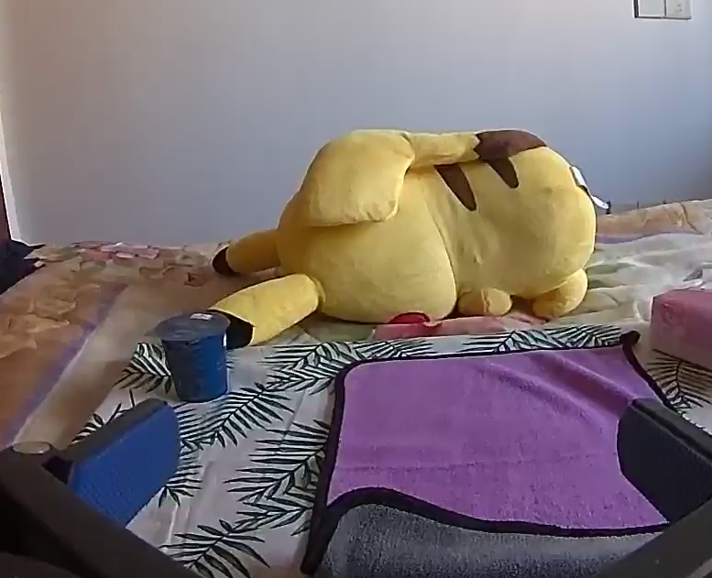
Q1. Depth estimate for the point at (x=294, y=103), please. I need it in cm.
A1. 174.8 cm

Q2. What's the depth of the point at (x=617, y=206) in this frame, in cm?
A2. 178.3 cm

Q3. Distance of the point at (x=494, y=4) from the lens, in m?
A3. 1.626 m

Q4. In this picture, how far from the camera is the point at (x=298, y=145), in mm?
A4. 1787 mm

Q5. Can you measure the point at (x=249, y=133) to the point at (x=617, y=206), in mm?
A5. 1026 mm

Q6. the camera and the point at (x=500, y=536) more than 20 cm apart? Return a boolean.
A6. true

